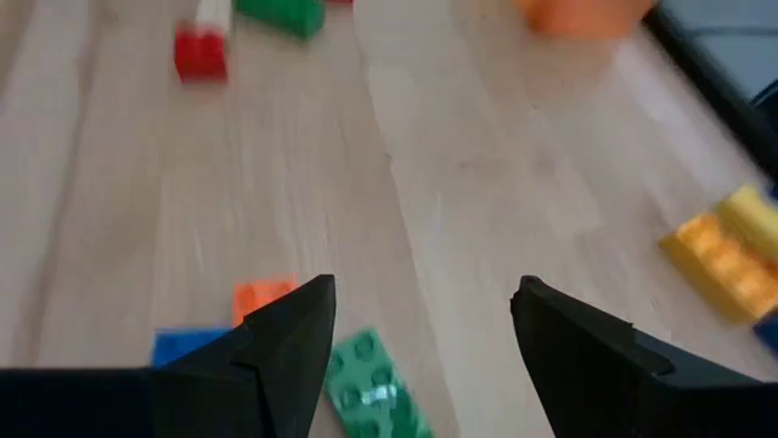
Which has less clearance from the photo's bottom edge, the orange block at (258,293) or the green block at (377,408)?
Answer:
The green block.
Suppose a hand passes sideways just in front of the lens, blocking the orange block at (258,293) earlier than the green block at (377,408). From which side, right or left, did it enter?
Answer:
Left.
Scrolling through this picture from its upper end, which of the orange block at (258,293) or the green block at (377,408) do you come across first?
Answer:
The orange block.
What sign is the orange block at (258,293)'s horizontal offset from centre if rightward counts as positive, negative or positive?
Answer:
Negative.
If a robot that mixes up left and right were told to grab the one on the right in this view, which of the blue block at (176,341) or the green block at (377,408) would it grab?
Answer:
The blue block.
